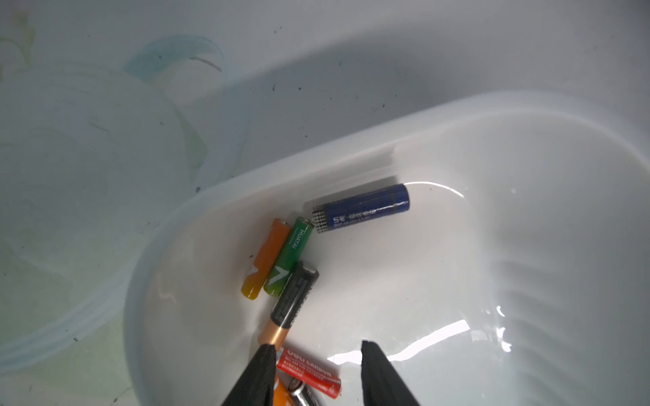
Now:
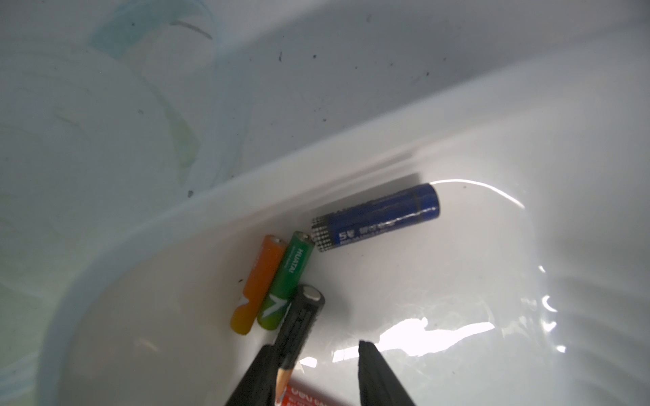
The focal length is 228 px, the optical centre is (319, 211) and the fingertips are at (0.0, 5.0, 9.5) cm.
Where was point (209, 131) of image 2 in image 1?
[217, 141]
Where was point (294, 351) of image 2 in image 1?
[291, 312]
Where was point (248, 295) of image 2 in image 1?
[258, 265]
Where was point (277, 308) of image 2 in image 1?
[280, 277]
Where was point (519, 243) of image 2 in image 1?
[470, 233]
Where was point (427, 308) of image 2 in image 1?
[400, 284]
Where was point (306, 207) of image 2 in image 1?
[307, 198]
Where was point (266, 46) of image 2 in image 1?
[265, 79]
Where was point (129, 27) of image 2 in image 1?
[156, 59]
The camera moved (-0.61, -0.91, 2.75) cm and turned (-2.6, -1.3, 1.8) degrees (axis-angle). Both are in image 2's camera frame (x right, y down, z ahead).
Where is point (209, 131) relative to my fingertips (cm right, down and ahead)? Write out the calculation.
Same point in image 1: (217, 141)
Lens distortion: small, but non-square pixels can throw off triangulation
Estimated depth ≈ 9.8 cm
Right of the camera ≈ -4.8 cm
Down from the camera ≈ -3.3 cm
From the fingertips = (right, down, depth) - fingertips = (-4.8, -3.3, 9.8) - (0.0, 5.0, 9.5) = (-4.8, -8.3, 0.3) cm
Between the fingers? no
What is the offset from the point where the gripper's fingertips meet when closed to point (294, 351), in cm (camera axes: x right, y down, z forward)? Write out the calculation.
Same point in image 1: (291, 312)
Lens distortion: small
Corrected for the turn = (291, 312) rotated by (2.6, 1.3, -1.8) degrees = (300, 300)
Parallax in y = 300 - 351 = -51 px
Pixels from centre = 300 - 211 = 89 px
Depth = (focal length · move down - pixels from centre · move ahead) / parallax = (228 · (-0.91) - 89 · 2.75) / (-51) = (-207.48 - 244.75) / (-51) = -452.23 / (-51) = 8.9 cm
Right of the camera ≈ -1.0 cm
Down from the camera ≈ 5.0 cm
From the fingertips = (right, down, depth) - fingertips = (-1.0, 5.0, 8.9) - (0.0, 5.0, 9.5) = (-1.0, 0.0, -0.6) cm
Between the fingers? yes
